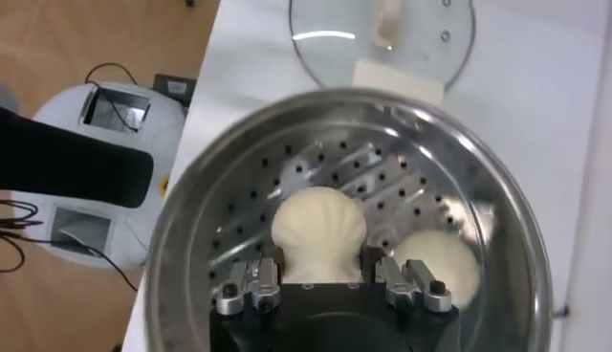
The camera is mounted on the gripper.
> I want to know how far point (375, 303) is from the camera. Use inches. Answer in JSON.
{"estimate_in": 5.8}
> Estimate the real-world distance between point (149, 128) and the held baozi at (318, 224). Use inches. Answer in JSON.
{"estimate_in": 35.1}
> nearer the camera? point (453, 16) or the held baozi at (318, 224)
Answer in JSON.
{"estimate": "held baozi at (318, 224)"}
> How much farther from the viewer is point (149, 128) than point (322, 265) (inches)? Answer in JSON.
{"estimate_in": 28.8}
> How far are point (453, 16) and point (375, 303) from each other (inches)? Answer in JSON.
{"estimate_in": 19.0}
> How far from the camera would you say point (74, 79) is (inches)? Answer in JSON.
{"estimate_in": 47.6}
